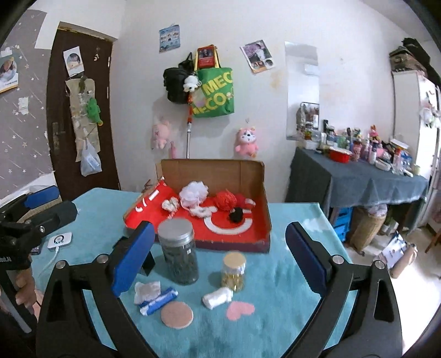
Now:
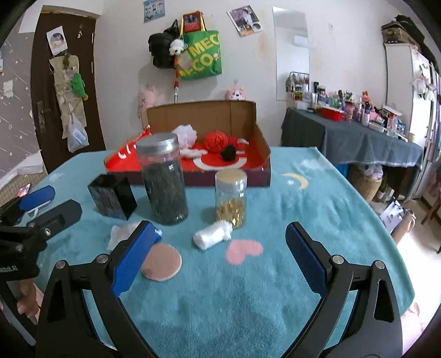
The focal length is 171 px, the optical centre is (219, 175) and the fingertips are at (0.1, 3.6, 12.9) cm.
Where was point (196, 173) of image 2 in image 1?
[206, 242]
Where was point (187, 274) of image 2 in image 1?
[196, 325]
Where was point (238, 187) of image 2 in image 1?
[239, 270]
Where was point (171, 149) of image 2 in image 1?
[188, 241]
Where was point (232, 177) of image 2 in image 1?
[235, 262]
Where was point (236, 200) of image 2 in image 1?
[237, 275]
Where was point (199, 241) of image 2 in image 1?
[207, 303]
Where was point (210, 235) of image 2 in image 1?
[215, 299]
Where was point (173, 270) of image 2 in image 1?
[186, 322]
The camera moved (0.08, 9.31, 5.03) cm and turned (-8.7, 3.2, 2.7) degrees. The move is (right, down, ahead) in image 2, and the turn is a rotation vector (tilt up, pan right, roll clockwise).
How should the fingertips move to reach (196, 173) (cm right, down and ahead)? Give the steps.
Same point in image 1: (206, 242)
Lens distortion: too large to triangulate
Estimated depth ≈ 30.6 cm
Right of the camera = (x - centre x) · depth / focal length = (196 - 219) · 30.6 / 171 = -4.1 cm
Down from the camera = (y - centre y) · depth / focal length = (173 - 175) · 30.6 / 171 = -0.4 cm
Offset = (right, down, depth) - fingertips = (-4.1, -0.4, 30.6) - (0.1, 3.6, 12.9) = (-4.2, -4.0, 17.7) cm
Would the fingertips close on that exact spot? no
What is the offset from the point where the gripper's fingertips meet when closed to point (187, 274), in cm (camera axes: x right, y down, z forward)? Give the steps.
Same point in image 1: (196, 325)
Lens distortion: too large to triangulate
Estimated depth ≈ 16.9 cm
Right of the camera ≈ -3.6 cm
Down from the camera ≈ 11.4 cm
Offset = (right, down, depth) - fingertips = (-3.6, 11.4, 16.9) - (0.1, 3.6, 12.9) = (-3.7, 7.8, 4.0) cm
Would the fingertips close on that exact spot? no
